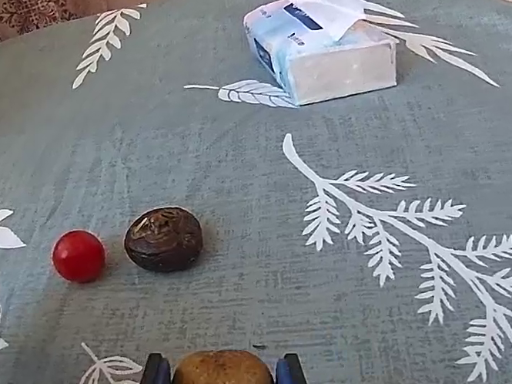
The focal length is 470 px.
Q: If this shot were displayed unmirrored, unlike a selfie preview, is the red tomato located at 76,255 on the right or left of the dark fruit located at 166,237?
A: left
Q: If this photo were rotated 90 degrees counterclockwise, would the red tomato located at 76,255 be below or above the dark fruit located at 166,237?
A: below
